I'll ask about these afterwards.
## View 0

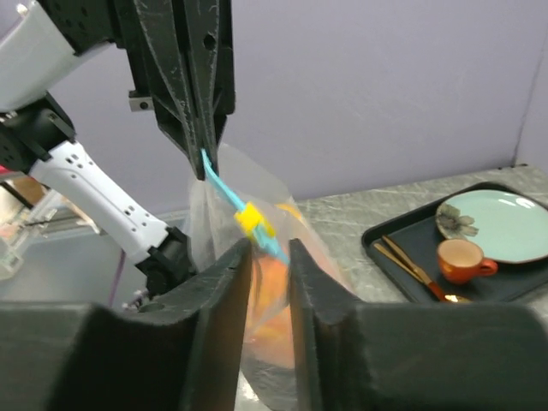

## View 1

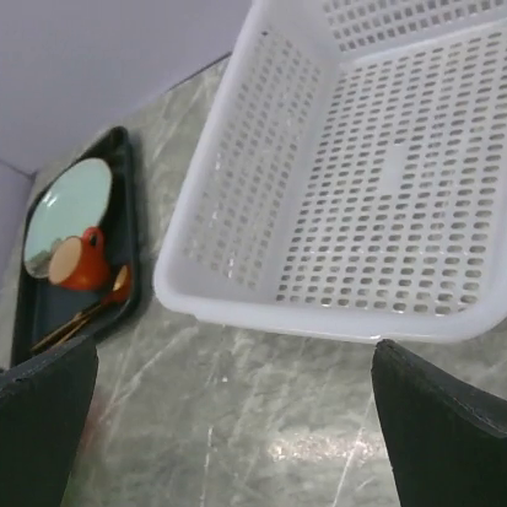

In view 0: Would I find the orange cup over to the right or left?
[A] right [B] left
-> A
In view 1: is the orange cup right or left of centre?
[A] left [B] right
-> A
